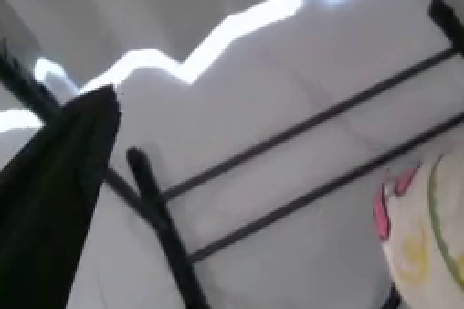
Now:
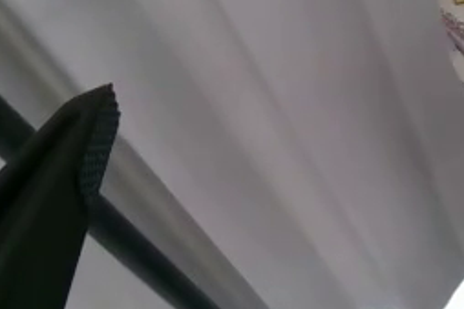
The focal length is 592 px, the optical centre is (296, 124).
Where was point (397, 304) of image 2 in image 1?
[159, 42]
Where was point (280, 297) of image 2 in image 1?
[40, 16]
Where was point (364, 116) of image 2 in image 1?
out of view
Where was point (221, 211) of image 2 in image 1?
out of view
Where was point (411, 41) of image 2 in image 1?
out of view
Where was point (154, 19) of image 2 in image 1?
out of view
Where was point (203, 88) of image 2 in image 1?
out of view
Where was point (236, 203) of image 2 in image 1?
out of view
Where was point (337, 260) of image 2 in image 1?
out of view
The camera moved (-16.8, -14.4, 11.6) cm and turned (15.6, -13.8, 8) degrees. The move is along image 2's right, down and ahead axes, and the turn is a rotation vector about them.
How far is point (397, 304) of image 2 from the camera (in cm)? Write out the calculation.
Same point in image 1: (159, 42)
Lens distortion: small
Corrected for the turn = (159, 42) rotated by (-15.6, 13.8, -8) degrees = (306, 214)
Shift in x = 306 − 397 = -91 px
Pixels from centre = 306 − 296 = 10 px
Depth = (focal length × move right − pixels from centre × move ahead) / shift = (592 × (-16.8) − 10 × 11.6) / (-91) = (-9945.6 − 116) / (-91) = -10061.6 / (-91) = 110.6 cm
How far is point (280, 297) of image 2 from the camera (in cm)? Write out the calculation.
Same point in image 1: (40, 16)
Lens distortion: small
Corrected for the turn = (40, 16) rotated by (-15.6, 13.8, -8) degrees = (197, 205)
Shift in y = 205 − 297 = -92 px
Pixels from centre = 205 − 124 = 81 px
Depth = (focal length × move down − pixels from centre × move ahead) / shift = (592 × (-14.4) − 81 × 11.6) / (-92) = (-8524.8 − 939.6) / (-92) = -9464.4 / (-92) = 102.9 cm
